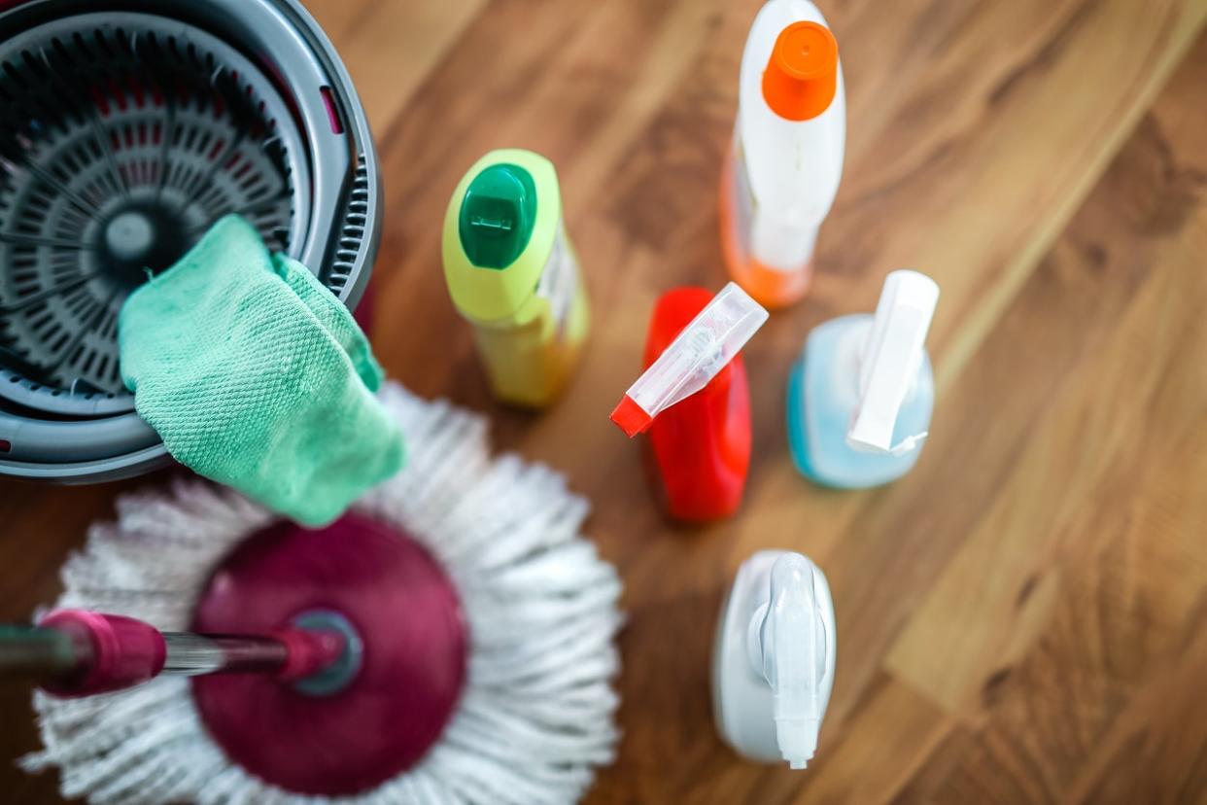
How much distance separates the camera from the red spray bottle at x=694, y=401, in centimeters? 76.5 cm or so.
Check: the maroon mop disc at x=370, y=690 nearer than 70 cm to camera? no
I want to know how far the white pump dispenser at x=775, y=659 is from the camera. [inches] Estimated at 29.5 in.
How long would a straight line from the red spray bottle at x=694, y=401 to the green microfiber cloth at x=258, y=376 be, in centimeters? I get 22.2 cm.
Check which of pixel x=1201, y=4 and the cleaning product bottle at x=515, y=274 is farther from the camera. I'd go with pixel x=1201, y=4.
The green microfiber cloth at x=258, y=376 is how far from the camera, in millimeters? The camera is 712 mm from the green microfiber cloth at x=258, y=376.
